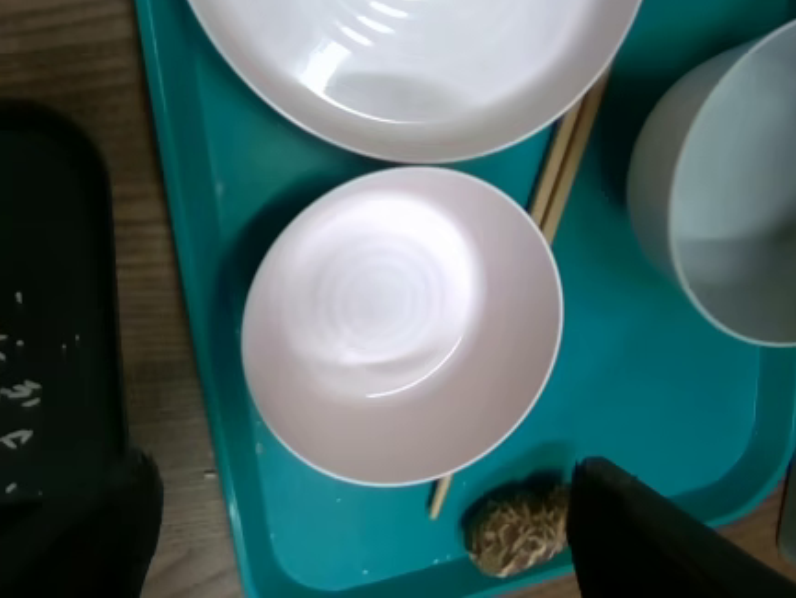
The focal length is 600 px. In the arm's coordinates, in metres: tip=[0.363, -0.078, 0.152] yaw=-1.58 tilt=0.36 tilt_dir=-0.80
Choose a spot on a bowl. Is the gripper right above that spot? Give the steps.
Bowl: at (405, 310)
Where the gripper would land: (273, 287)
Error right in the image ≈ 0.056 m
Error up in the image ≈ -0.015 m
Image right, in the arm's axes = (cos(yaw), sin(yaw)) = (cos(-1.58), sin(-1.58)) = (-0.009, -1.000)
Image up, in the arm's axes = (-sin(yaw), cos(yaw)) = (1.000, -0.009)
Move = error right · image right + error up · image up = 0.056 · (-0.009, -1.000) + (-0.015) · (1.000, -0.009) = (-0.016, -0.056) m
Target = tip + move = (0.363, -0.078) + (-0.016, -0.056) = (0.347, -0.134) m
Length of the move = √((-0.016)² + (-0.056)²) = 0.058 m
Lined up (within 0.02 m)? 0.058 ≥ 0.02, so no
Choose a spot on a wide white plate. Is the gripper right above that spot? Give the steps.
Wide white plate: at (421, 43)
Where the gripper would land: (273, 287)
Error right in the image ≈ 0.061 m
Error up in the image ≈ 0.092 m
Image right, in the arm's axes = (cos(yaw), sin(yaw)) = (cos(-1.58), sin(-1.58)) = (-0.009, -1.000)
Image up, in the arm's axes = (-sin(yaw), cos(yaw)) = (1.000, -0.009)
Move = error right · image right + error up · image up = 0.061 · (-0.009, -1.000) + 0.092 · (1.000, -0.009) = (0.091, -0.062) m
Target = tip + move = (0.363, -0.078) + (0.091, -0.062) = (0.454, -0.140) m
Length of the move = √(0.091² + (-0.062)²) = 0.110 m
Lined up (within 0.02 m)? 0.110 ≥ 0.02, so no
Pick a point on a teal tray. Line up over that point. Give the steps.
Teal tray: at (670, 398)
Where the gripper would land: (273, 287)
Error right in the image ≈ 0.208 m
Error up in the image ≈ -0.076 m
Image right, in the arm's axes = (cos(yaw), sin(yaw)) = (cos(-1.58), sin(-1.58)) = (-0.009, -1.000)
Image up, in the arm's axes = (-sin(yaw), cos(yaw)) = (1.000, -0.009)
Move = error right · image right + error up · image up = 0.208 · (-0.009, -1.000) + (-0.076) · (1.000, -0.009) = (-0.078, -0.207) m
Target = tip + move = (0.363, -0.078) + (-0.078, -0.207) = (0.285, -0.285) m
Length of the move = √((-0.078)² + (-0.207)²) = 0.221 m
Lined up already (within 0.02 m)? 0.221 ≥ 0.02, so no
